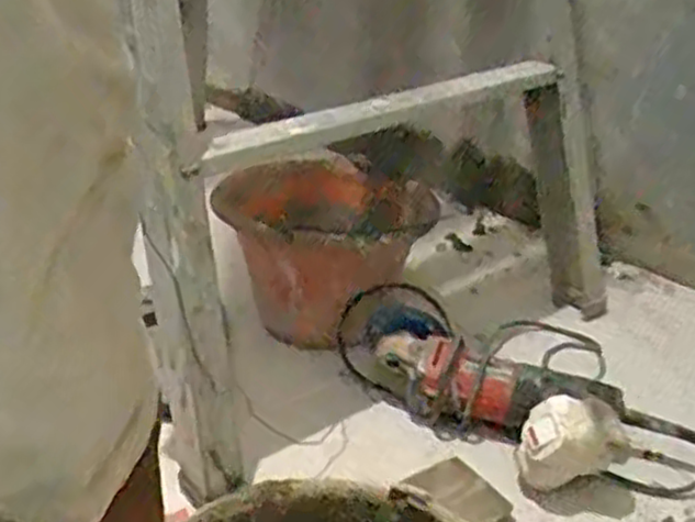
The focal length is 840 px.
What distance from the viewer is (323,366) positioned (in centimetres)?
92.6

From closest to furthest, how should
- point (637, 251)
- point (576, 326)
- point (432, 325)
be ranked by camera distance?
point (432, 325)
point (576, 326)
point (637, 251)

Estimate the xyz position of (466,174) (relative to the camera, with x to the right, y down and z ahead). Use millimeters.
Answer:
(182, -133, 1299)

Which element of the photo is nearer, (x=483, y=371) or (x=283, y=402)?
(x=483, y=371)

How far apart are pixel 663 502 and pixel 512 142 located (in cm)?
53.3

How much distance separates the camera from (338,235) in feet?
3.073

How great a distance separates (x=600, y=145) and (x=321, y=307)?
17.13 inches

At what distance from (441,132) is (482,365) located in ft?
1.875

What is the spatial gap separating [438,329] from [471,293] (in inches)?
8.07

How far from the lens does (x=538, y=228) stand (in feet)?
3.923

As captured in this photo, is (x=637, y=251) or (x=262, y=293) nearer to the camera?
(x=262, y=293)

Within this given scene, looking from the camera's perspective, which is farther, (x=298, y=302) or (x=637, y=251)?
(x=637, y=251)

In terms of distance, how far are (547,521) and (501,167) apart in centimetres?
59.0

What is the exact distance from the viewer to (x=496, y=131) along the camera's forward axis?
3.772ft

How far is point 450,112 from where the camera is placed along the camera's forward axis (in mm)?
1252

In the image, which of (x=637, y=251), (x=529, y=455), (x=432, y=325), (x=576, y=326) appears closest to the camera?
(x=529, y=455)

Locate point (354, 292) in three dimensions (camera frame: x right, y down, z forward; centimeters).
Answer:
(0.7, 3.5, 92.9)

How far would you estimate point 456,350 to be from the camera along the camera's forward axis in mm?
852

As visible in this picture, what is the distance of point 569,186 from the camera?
1071mm

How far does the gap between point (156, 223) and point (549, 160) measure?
23.27 inches

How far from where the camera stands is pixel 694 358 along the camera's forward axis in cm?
102.0

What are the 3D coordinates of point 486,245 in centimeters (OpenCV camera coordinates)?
(19.6, -2.2, 119.1)

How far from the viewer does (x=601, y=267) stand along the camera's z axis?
3.689 ft
